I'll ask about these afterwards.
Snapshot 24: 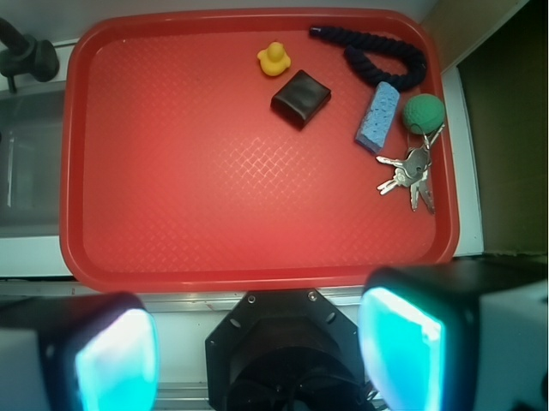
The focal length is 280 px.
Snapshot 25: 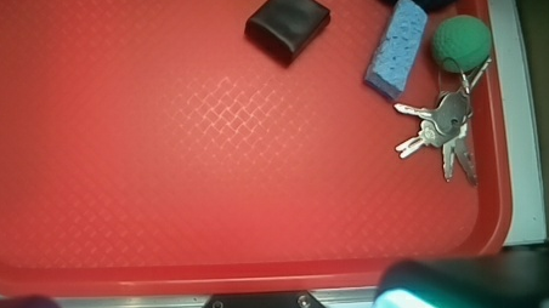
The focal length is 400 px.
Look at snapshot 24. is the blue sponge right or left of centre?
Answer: right
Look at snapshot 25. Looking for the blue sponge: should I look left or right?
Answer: right
